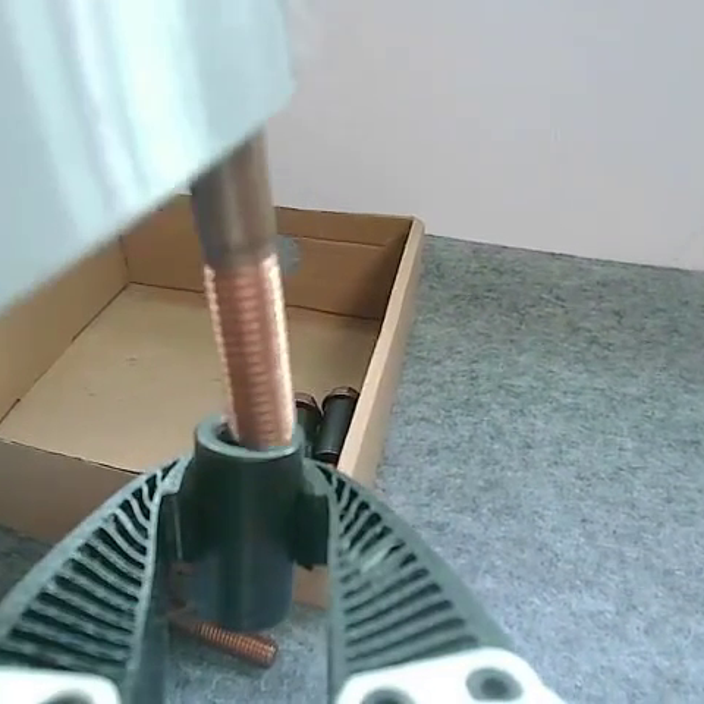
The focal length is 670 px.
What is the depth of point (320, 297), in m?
0.39
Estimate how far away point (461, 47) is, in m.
0.38
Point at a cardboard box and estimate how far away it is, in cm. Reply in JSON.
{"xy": [85, 387], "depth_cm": 35.0}
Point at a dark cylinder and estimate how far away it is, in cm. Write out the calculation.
Location: (238, 495)
Edges: (184, 522), (291, 530)
Size in pixels = √((291 - 184)² + (530 - 522)²) = 107 px
Physical size ≈ 1.7 cm
Depth = focal length × physical size / size in pixels = 670 × 1.7 / 107 = 10.6 cm
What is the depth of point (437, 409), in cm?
32.1
